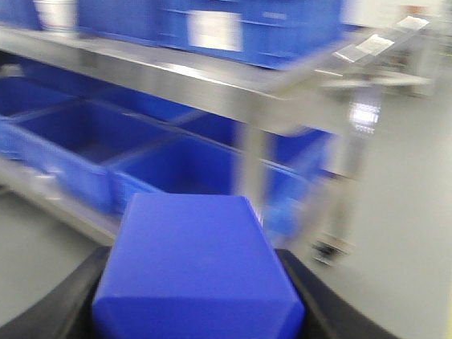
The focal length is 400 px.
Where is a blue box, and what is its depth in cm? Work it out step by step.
Location: (197, 304)
Edges: (98, 289), (294, 289)
Size in pixels = 294 − 98 = 196 px
True size ≈ 4.4 cm
Distance from the camera = focal length × true size ÷ size in pixels = 400 × 4.4 ÷ 196 = 9.0 cm
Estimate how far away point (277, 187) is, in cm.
103.0
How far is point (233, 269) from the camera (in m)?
0.098
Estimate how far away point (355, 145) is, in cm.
123.9
